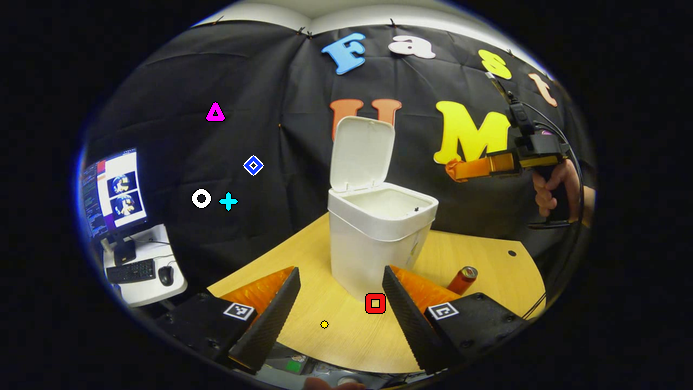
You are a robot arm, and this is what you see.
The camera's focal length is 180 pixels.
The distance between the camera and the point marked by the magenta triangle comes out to 49 cm.
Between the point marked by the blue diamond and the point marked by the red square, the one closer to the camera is the point marked by the red square.
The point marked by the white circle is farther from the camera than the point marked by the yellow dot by 30 cm.
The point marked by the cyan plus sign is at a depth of 68 cm.
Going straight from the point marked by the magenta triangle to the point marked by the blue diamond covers 35 cm.
